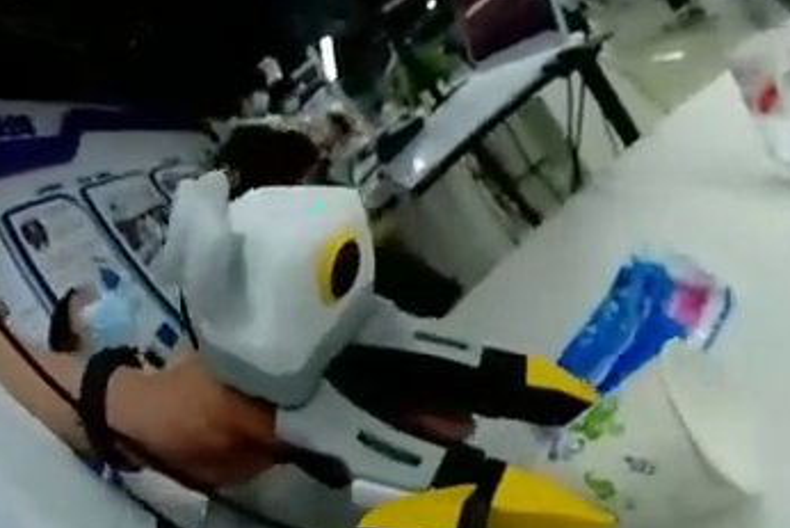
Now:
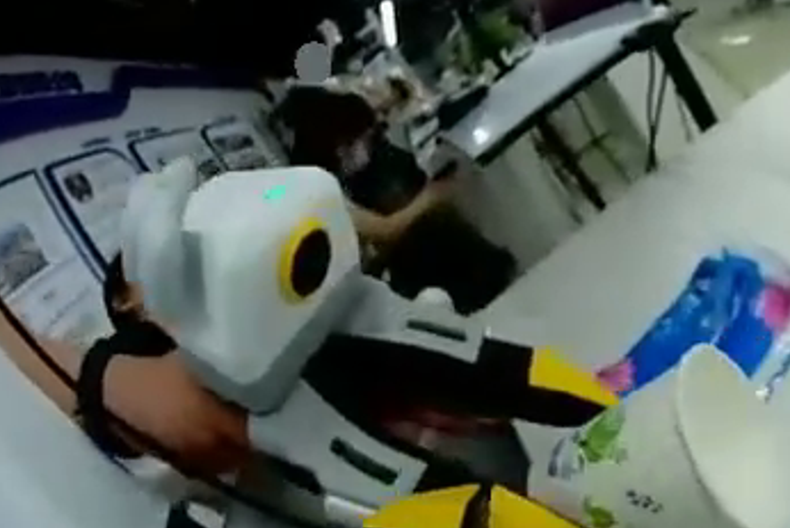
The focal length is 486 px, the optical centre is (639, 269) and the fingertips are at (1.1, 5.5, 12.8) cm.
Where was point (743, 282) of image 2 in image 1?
[652, 285]
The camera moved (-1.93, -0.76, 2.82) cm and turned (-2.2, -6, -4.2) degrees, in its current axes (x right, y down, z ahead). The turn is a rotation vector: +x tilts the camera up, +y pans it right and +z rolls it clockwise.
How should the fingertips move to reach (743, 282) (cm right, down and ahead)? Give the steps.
Match in image 1: (652, 285)
Lens distortion: small
Corrected for the turn = (652, 285) rotated by (2.2, 6, 4.2) degrees = (703, 269)
Shift in x = 703 - 743 = -40 px
Pixels from centre = 703 - 639 = 64 px
Depth = (focal length × move right - pixels from centre × move ahead) / shift = (486 × (-1.93) - 64 × 2.82) / (-40) = (-937.98 - 180.48) / (-40) = -1118.46 / (-40) = 28.0 cm
Right of the camera = (x - centre x) × depth / focal length = (743 - 639) × 28.0 / 486 = 6.0 cm
Down from the camera = (y - centre y) × depth / focal length = (282 - 269) × 28.0 / 486 = 0.7 cm
Offset = (right, down, depth) - fingertips = (6.0, 0.7, 28.0) - (1.1, 5.5, 12.8) = (4.9, -4.8, 15.2) cm
Between the fingers? no
